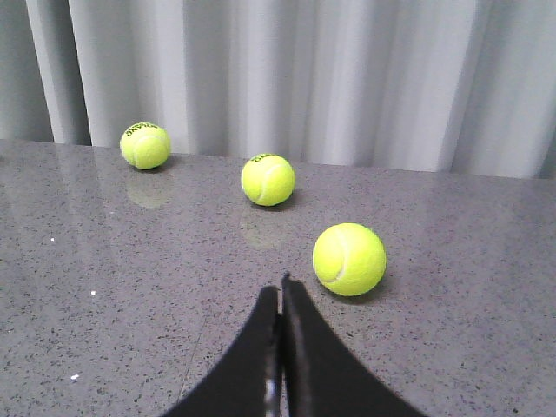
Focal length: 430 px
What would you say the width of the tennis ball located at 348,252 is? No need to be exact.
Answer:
0.06 m
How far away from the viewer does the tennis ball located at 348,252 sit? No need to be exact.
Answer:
0.37 m
